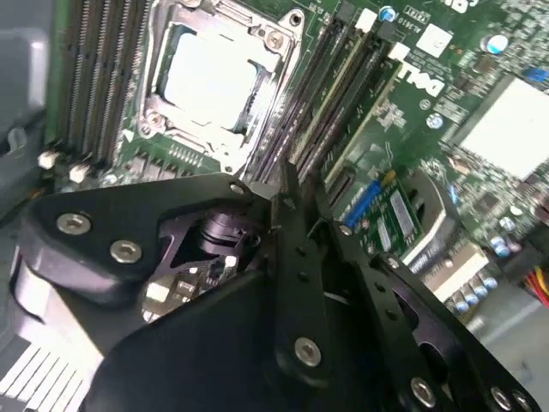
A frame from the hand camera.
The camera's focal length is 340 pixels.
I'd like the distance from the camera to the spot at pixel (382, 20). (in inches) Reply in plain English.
Along the camera's viewing axis, the spot at pixel (382, 20) is 6.0in out.
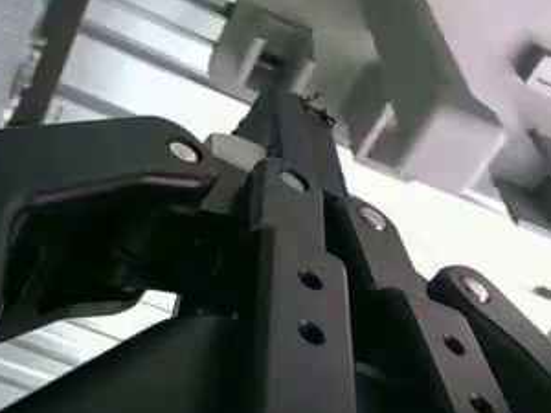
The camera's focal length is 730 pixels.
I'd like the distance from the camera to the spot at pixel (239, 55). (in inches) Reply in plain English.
Along the camera's viewing axis, the spot at pixel (239, 55) is 13.2in out.
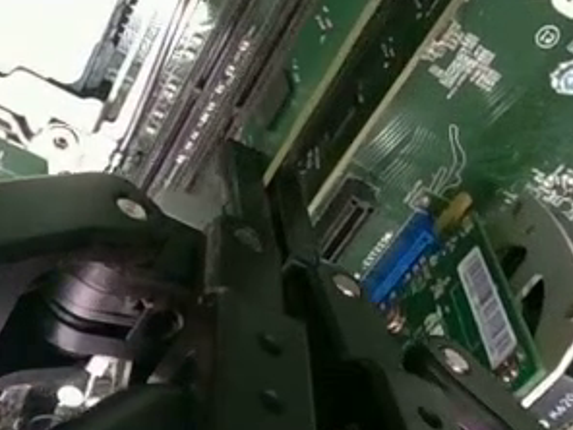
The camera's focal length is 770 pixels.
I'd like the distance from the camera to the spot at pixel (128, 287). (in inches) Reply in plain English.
Along the camera's viewing axis, the spot at pixel (128, 287) is 4.4in out.
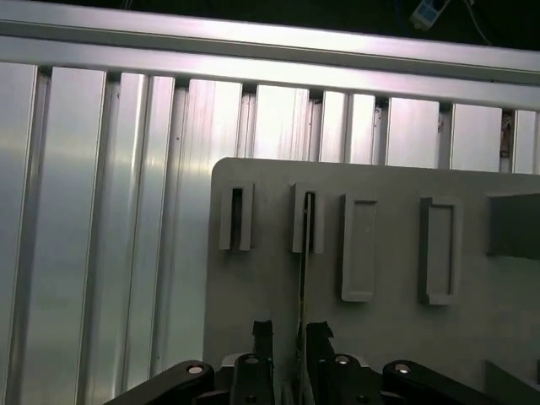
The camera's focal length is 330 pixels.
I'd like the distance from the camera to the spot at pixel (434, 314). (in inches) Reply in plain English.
Along the camera's viewing axis, the spot at pixel (434, 314) is 7.3in out.
